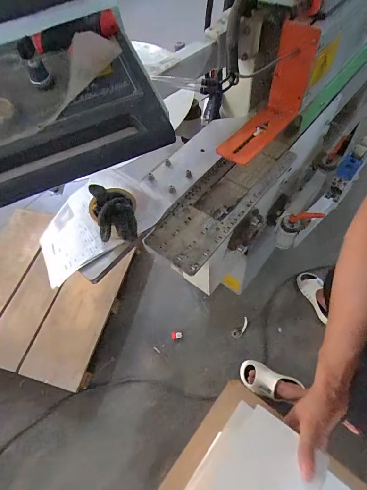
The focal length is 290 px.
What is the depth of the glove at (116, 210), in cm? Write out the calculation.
Edge pixels: (94, 184), (107, 242)
Real span ≈ 11.9 cm
Span in the image = sqrt((107 - 94)^2 + (242 - 184)^2) = 59 px
Depth = focal length * real span / span in the image = 290 * 11.9 / 59 = 58.5 cm
